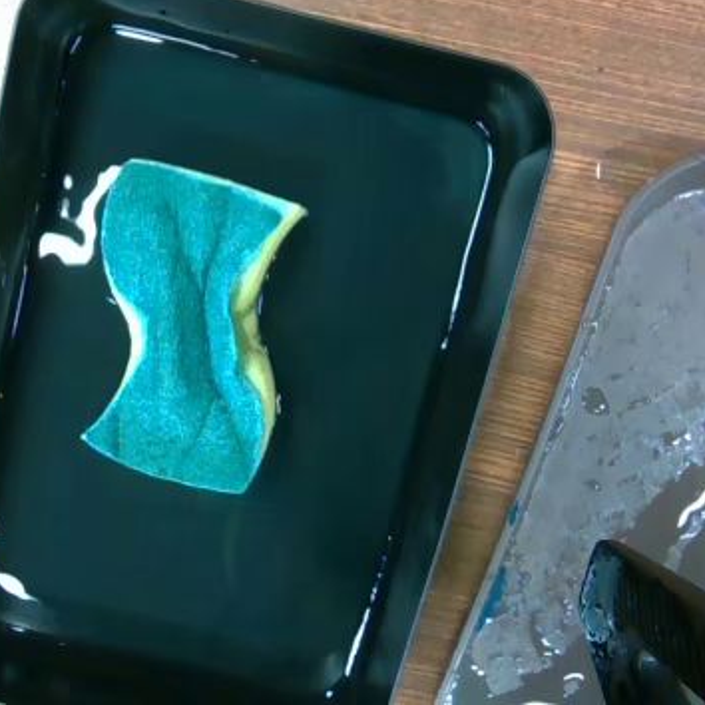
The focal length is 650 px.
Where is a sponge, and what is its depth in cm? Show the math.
Position in the image: (196, 230)
Opposite edges: (165, 478), (209, 176)
Size in the image = sqrt((209 - 165)^2 + (478 - 176)^2) = 305 px
Physical size ≈ 11.1 cm
Depth = focal length * physical size / size in the image = 650 * 11.1 / 305 = 23.7 cm
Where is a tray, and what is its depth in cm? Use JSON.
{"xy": [148, 586], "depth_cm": 27.7}
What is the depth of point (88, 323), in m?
0.265
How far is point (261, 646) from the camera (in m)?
0.279
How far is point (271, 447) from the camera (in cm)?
27.0
